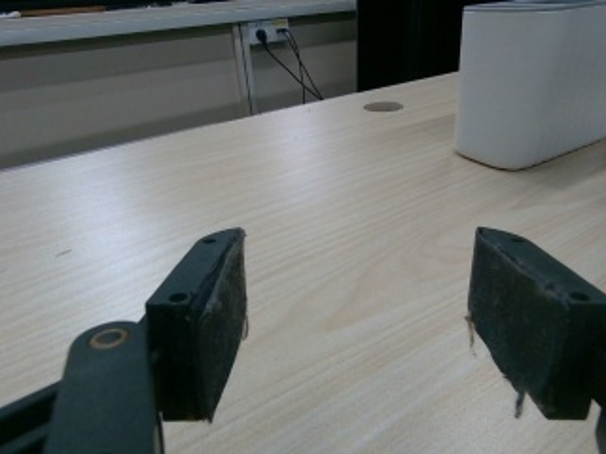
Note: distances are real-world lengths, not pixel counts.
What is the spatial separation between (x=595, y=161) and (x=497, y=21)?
0.470ft

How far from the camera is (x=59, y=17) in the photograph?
130.7 centimetres

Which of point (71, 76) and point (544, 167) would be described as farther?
point (71, 76)

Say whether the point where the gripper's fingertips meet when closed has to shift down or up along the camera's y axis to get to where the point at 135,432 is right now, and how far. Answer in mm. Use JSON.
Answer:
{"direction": "down", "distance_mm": 18}

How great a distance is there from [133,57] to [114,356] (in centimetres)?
152.8

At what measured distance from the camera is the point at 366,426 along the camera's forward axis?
140 mm

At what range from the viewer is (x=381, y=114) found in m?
0.471

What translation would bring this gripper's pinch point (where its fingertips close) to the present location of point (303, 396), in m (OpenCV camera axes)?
(-0.015, 0.056, 0.041)

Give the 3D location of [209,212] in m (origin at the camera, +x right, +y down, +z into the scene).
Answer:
(-0.064, -0.010, 0.288)

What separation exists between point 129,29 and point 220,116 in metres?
0.419

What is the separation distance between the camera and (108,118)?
142.4 centimetres

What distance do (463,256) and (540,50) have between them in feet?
0.507

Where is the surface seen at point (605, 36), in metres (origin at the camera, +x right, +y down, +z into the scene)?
(0.213, -0.135, 0.276)

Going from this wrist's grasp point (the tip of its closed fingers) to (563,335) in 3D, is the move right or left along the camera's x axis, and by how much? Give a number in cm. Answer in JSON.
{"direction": "right", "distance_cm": 2.2}

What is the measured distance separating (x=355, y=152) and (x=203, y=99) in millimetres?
1310

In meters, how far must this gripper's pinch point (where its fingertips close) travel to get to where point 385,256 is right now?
0.118

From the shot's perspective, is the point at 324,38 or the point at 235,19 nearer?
the point at 235,19

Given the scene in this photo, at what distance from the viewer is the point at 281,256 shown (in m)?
0.234

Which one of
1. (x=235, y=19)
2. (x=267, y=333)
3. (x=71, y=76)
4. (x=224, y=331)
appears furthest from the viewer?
(x=235, y=19)

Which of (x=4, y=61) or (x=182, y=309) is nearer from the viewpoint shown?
(x=182, y=309)

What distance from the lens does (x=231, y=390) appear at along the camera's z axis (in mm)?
159

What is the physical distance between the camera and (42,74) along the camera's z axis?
4.212 feet

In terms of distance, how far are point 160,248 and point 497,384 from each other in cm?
19.5

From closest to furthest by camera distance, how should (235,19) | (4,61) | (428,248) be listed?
(428,248) < (4,61) < (235,19)

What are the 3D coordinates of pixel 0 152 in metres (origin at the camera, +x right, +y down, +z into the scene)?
(-0.938, -0.233, 1.324)

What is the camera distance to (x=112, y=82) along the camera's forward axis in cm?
138.3

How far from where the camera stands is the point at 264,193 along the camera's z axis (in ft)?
1.012
